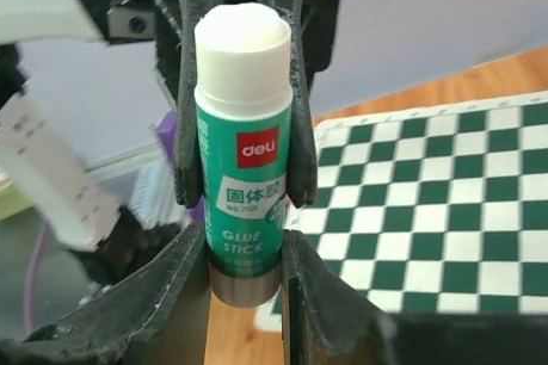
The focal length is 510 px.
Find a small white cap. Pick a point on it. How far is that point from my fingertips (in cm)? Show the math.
Where the fingertips would meet: pixel (246, 235), depth ~ 14.9 cm
Small white cap: pixel (241, 32), depth ~ 8.8 cm
Forward = object depth - fingertip depth = 8.8 - 14.9 = -6.1 cm
Right of the fingertips ~ 0.2 cm
Down from the fingertips ~ -4.2 cm
Distance = sqrt(forward**2 + right**2 + down**2) = sqrt((-6.1)**2 + 0.2**2 + (-4.2)**2) = 7.4 cm
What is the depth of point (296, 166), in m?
0.114
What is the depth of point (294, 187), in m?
0.117
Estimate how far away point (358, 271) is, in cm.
57.8
